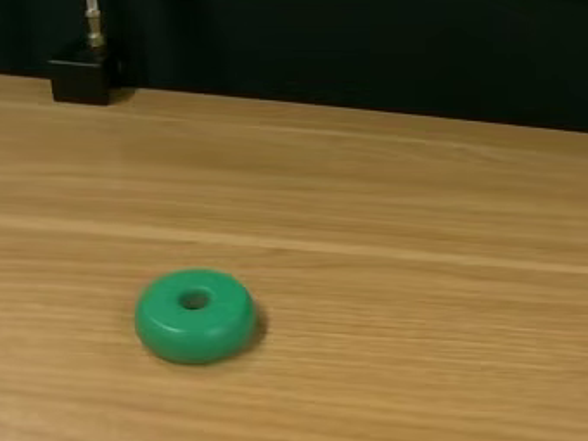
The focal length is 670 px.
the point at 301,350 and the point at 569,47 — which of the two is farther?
the point at 569,47

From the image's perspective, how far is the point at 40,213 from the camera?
0.434 meters

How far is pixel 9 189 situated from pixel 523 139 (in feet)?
1.327

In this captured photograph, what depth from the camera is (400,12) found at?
0.678 meters

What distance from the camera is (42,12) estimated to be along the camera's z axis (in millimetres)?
724

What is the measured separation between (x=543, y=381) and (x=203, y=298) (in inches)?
6.92

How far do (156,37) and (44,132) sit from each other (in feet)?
0.786

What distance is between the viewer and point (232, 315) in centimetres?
32.5

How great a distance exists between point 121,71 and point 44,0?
0.528 feet

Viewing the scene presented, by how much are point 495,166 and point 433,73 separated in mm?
206

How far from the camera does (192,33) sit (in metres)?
0.726

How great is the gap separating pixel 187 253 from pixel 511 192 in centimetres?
24.1

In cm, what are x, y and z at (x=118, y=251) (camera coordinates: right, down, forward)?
(-10.1, 1.9, 40.3)

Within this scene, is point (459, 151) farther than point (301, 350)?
Yes

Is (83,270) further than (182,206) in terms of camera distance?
No

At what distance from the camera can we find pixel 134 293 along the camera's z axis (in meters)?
0.369

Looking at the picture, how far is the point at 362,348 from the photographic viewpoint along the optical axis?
0.337 meters

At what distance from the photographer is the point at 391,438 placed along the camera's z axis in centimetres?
28.7

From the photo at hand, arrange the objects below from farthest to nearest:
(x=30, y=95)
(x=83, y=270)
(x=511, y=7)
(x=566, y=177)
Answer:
(x=511, y=7)
(x=30, y=95)
(x=566, y=177)
(x=83, y=270)

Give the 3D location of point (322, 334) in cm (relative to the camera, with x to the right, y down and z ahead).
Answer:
(1.5, 5.9, 34.5)

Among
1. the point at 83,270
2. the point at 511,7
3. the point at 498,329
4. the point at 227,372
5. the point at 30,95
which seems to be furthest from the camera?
the point at 511,7

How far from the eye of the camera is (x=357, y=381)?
0.317 m

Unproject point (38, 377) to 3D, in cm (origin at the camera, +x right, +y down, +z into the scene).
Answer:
(-11.6, 7.2, 31.3)
